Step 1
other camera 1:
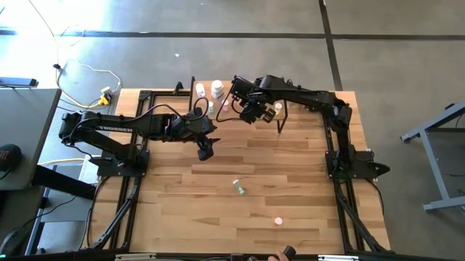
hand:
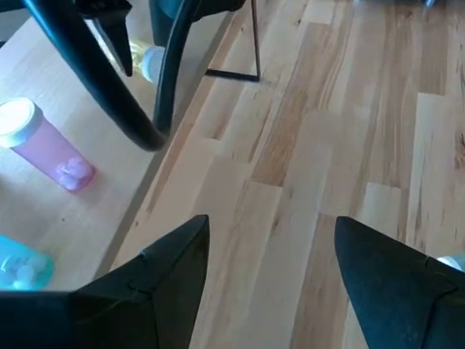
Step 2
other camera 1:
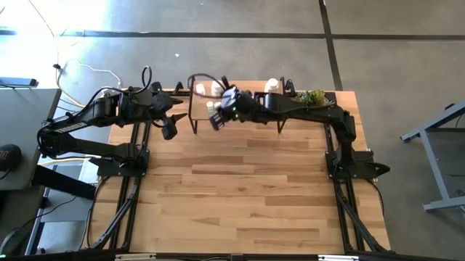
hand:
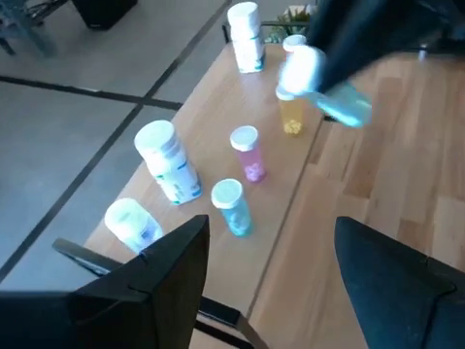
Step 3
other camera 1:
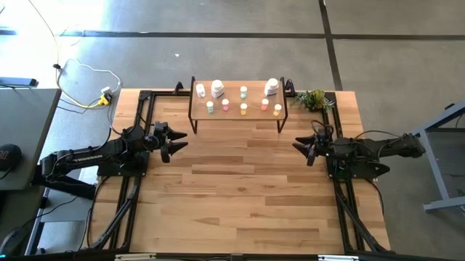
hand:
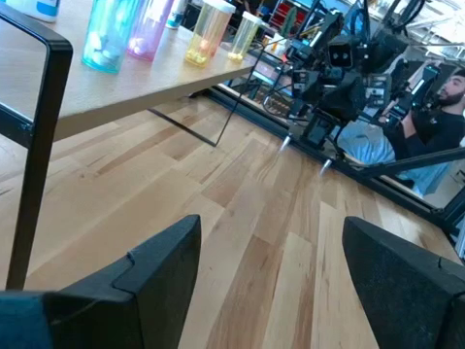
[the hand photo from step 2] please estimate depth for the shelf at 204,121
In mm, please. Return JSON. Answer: {"result_mm": 422}
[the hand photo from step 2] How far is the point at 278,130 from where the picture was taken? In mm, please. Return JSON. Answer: {"result_mm": 378}
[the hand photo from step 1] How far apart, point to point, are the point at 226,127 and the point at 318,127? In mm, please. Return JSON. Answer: {"result_mm": 116}
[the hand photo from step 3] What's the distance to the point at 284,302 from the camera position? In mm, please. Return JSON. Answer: {"result_mm": 312}
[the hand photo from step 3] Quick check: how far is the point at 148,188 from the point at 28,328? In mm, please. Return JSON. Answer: {"result_mm": 341}
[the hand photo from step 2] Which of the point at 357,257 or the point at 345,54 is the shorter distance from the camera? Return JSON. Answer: {"result": "point at 357,257"}
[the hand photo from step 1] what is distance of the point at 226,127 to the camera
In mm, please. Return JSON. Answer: {"result_mm": 404}
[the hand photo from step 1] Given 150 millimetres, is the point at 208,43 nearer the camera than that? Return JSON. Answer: {"result": false}
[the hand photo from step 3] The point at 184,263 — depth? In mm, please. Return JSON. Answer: {"result_mm": 85}
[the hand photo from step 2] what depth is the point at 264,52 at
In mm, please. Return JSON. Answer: {"result_mm": 456}
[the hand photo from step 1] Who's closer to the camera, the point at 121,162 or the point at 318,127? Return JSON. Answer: {"result": "point at 121,162"}
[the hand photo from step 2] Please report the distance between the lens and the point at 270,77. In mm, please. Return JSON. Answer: {"result_mm": 445}
